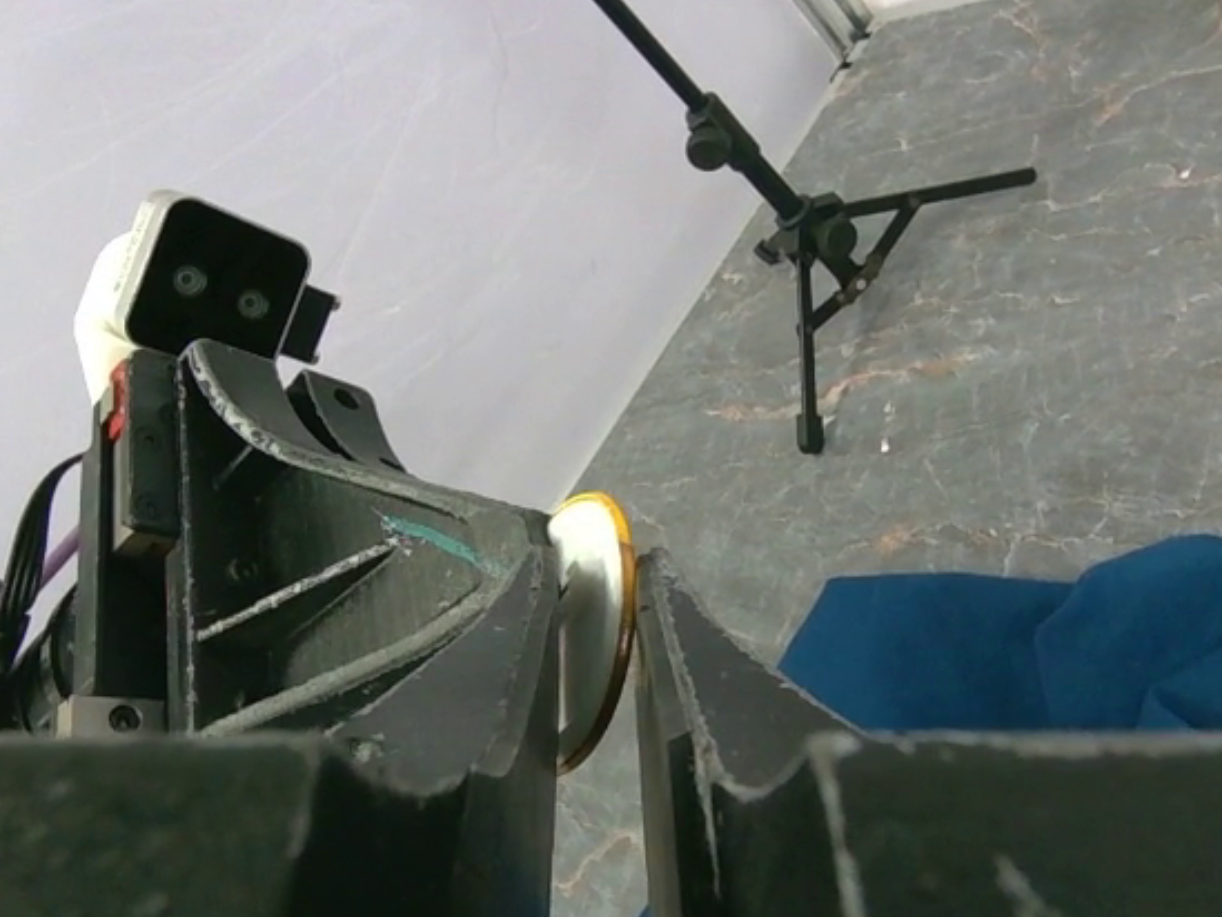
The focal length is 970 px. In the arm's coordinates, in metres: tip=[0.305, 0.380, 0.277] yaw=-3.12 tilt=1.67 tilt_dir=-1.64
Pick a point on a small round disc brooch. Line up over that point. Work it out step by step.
Small round disc brooch: at (588, 642)
Going straight down, the gripper lands at: (599, 565)
Offset right in the image ≈ -0.001 m
Offset up in the image ≈ -0.014 m
Image right, in the arm's axes = (cos(yaw), sin(yaw)) = (cos(-3.12), sin(-3.12)) = (-1.000, -0.022)
Image up, in the arm's axes = (-sin(yaw), cos(yaw)) = (0.022, -1.000)
Move = offset right * image right + offset up * image up = -0.001 * (-1.000, -0.022) + (-0.014) * (0.022, -1.000) = (0.001, 0.014) m
Target = tip + move = (0.305, 0.380) + (0.001, 0.014) = (0.306, 0.394) m
Distance to move = sqrt(0.001^2 + 0.014^2) = 0.014 m
Already lined up (within 0.02 m)? 0.014 < 0.02, so yes
